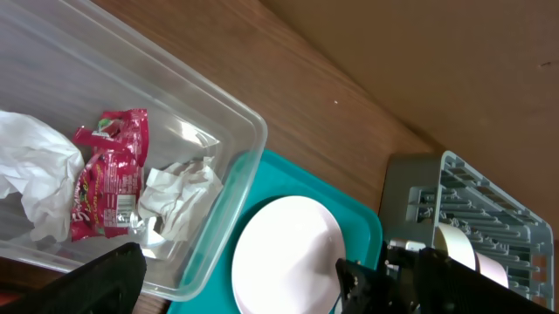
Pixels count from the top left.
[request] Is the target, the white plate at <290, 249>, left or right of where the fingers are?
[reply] Right
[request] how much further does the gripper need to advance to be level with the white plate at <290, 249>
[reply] 235 millimeters
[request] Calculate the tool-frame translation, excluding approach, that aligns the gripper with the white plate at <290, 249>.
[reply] Right 14 millimeters and down 222 millimeters
